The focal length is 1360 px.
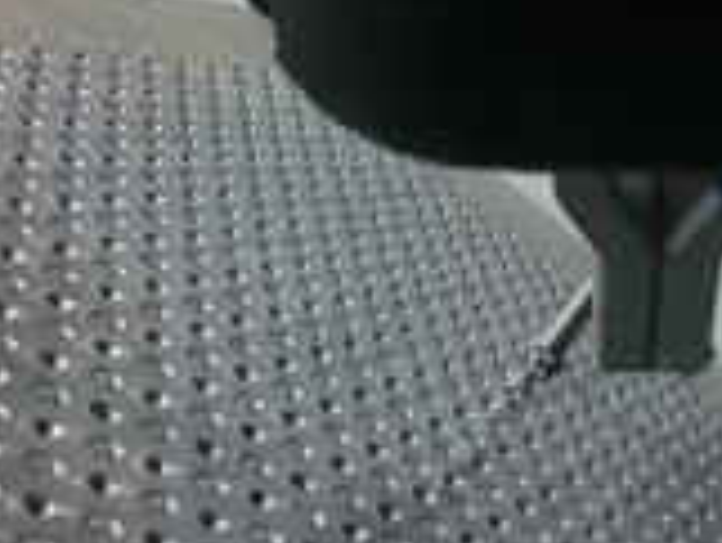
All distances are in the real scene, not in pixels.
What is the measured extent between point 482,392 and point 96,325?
15.3cm

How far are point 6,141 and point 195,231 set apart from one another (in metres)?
0.064

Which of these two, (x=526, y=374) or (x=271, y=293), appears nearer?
(x=271, y=293)

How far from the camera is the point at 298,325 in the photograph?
1.478 ft

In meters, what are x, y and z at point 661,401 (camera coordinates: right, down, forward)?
(0.129, 0.056, 0.576)

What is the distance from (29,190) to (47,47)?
0.372ft

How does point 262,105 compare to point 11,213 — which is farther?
point 262,105

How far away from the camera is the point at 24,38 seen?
0.516m

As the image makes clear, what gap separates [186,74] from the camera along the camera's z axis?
57.8cm

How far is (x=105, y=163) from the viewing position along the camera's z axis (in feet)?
1.543

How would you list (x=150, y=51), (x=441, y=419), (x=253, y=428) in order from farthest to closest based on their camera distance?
(x=150, y=51) → (x=441, y=419) → (x=253, y=428)

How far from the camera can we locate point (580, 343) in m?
0.575

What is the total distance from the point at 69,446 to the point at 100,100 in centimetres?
20.1

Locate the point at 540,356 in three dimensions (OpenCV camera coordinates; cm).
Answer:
(7.1, 3.4, 53.8)

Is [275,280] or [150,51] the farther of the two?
[150,51]

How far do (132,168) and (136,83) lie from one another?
0.232 feet

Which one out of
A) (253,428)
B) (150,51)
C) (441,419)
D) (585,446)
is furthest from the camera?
(150,51)

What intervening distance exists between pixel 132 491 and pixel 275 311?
12.5cm

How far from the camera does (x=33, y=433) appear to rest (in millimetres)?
336

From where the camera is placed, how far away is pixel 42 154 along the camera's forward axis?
0.452 meters

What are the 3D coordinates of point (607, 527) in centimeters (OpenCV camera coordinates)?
(8.2, 8.6, 45.1)

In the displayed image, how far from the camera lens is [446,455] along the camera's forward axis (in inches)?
17.21

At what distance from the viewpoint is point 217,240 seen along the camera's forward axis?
471mm
